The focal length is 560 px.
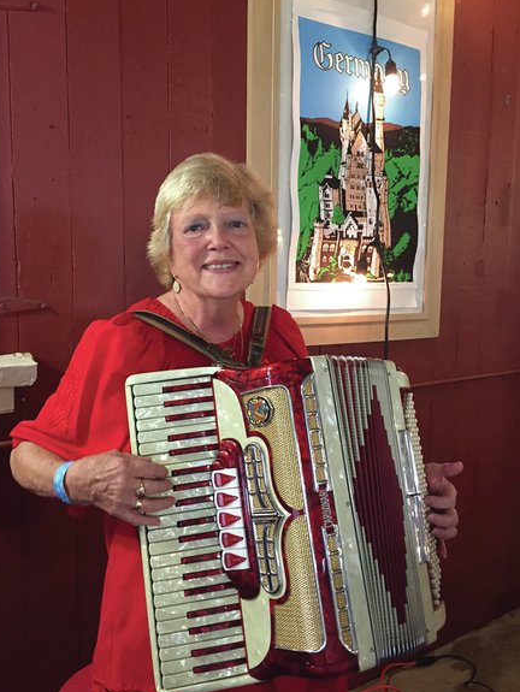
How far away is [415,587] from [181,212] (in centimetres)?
86

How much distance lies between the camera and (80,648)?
1.58 metres

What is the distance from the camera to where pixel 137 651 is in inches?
41.5

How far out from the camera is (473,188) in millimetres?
2321

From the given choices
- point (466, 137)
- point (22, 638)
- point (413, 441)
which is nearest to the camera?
point (413, 441)

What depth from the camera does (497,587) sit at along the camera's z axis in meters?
2.63

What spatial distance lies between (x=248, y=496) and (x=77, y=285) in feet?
2.79

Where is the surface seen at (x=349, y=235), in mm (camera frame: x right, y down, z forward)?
(318, -393, 1990)

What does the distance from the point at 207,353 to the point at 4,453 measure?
66 centimetres

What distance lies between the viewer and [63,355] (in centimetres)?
149

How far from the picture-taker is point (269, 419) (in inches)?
35.9

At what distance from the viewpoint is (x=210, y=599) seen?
89cm

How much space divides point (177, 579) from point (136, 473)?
0.18 metres

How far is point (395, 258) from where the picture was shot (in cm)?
212

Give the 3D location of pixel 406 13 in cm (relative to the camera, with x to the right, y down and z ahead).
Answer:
(53, -119, 201)

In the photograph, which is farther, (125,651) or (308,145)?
(308,145)

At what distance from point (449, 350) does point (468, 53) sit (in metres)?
1.18

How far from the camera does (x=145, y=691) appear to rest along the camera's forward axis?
1.04 metres

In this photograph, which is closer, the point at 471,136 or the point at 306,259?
the point at 306,259

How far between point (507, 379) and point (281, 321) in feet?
5.31

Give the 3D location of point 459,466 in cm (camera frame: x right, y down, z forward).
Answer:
(43, 26, 121)

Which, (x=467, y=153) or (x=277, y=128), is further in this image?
(x=467, y=153)

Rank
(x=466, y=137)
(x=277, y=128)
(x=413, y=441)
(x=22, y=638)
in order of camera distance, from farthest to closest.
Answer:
1. (x=466, y=137)
2. (x=277, y=128)
3. (x=22, y=638)
4. (x=413, y=441)
